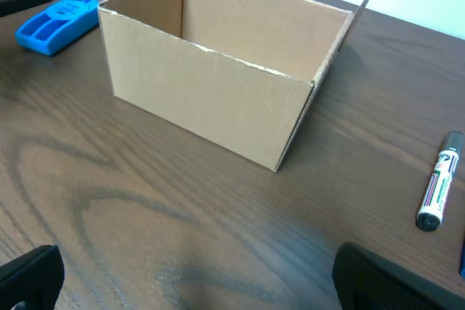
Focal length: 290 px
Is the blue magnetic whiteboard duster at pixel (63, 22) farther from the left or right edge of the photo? Right
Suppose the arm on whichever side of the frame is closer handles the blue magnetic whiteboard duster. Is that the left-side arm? Yes
